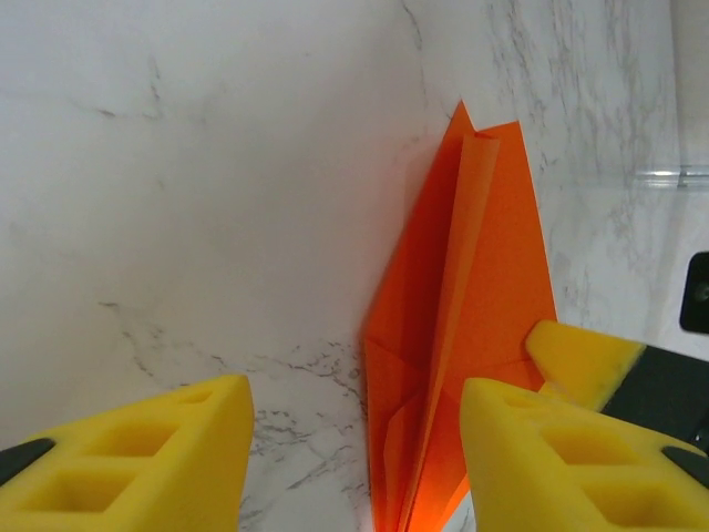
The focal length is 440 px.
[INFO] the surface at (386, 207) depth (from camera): 15.1 centimetres
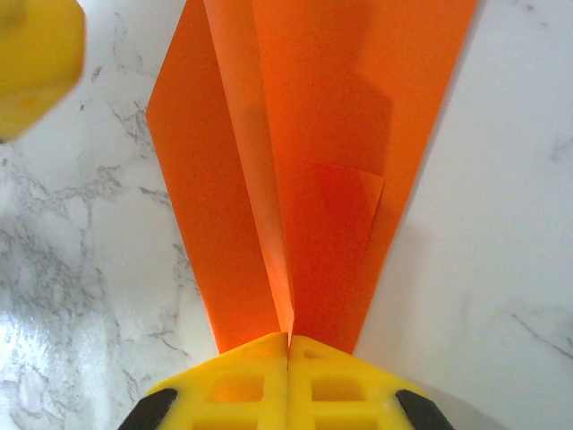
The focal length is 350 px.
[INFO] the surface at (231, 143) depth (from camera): 11.4 centimetres
